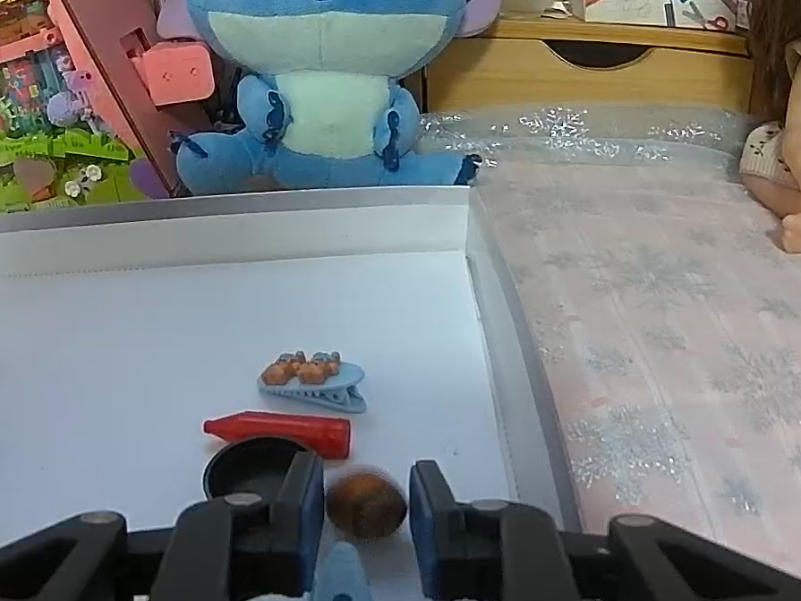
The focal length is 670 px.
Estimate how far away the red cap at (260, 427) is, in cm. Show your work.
Actual size ≈ 4.7 cm
Edge pixels: (206, 420), (351, 441)
Size in pixels = sqrt((351 - 206)^2 + (441 - 420)^2) = 147 px
Distance from the camera = focal length * actual size / size in pixels = 670 * 4.7 / 147 = 21.4 cm
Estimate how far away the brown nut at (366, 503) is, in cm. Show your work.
Actual size ≈ 2.0 cm
Edge pixels: (366, 467), (366, 542)
Size in pixels = 542 - 467 = 75 px
Distance from the camera = focal length * actual size / size in pixels = 670 * 2.0 / 75 = 17.9 cm
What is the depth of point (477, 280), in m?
0.271
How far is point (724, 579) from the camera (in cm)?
7.0
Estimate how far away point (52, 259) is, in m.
0.309
